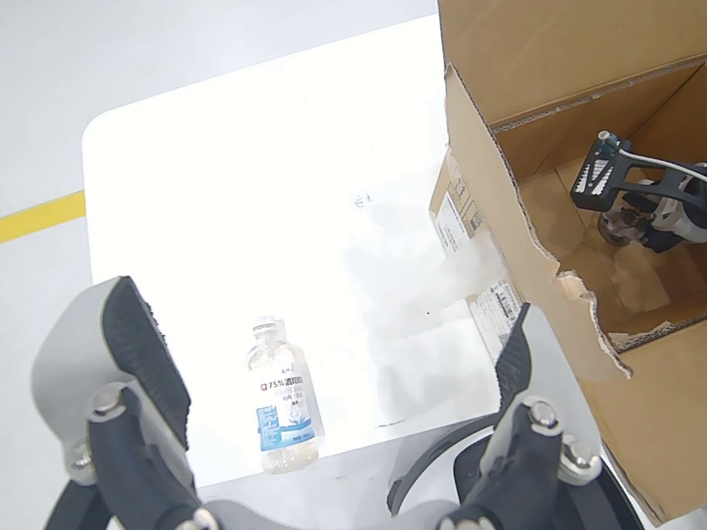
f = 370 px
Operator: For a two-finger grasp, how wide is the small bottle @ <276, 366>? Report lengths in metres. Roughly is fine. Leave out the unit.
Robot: 0.07
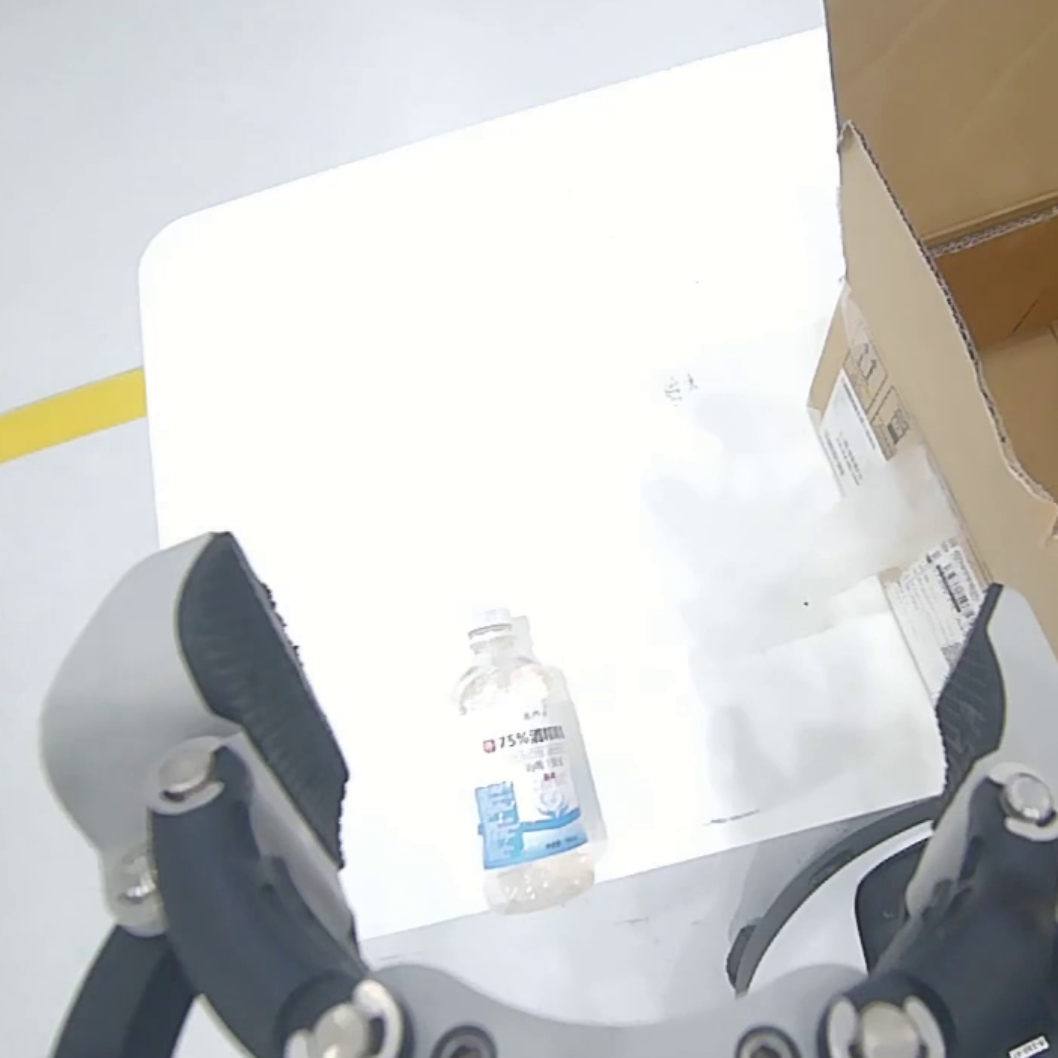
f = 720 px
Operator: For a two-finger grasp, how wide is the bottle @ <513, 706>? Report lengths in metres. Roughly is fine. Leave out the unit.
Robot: 0.07
